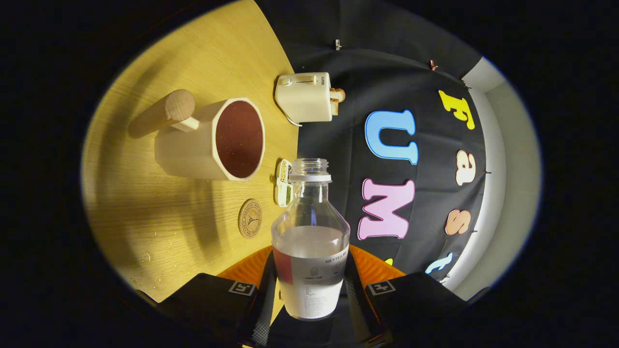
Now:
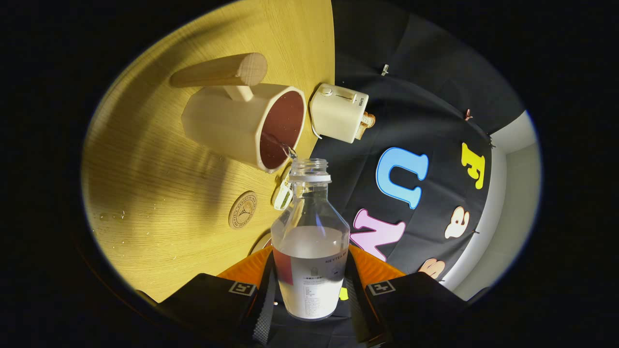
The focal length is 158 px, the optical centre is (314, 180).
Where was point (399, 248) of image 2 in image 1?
[416, 207]
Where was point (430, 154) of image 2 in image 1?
[412, 109]
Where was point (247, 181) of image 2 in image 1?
[242, 191]
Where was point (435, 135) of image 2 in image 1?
[410, 89]
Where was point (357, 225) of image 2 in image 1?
[366, 196]
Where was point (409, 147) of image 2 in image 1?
[389, 107]
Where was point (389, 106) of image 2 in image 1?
[355, 75]
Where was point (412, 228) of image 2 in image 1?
[422, 184]
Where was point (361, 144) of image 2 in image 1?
[341, 118]
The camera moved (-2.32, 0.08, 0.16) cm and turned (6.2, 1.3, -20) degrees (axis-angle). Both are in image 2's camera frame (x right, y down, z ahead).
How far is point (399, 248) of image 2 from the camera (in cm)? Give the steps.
In image 1: (416, 207)
Lens distortion: too large to triangulate
Depth ≈ 69.5 cm
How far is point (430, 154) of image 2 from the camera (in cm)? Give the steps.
In image 1: (412, 109)
Lens distortion: too large to triangulate
Depth ≈ 74.4 cm
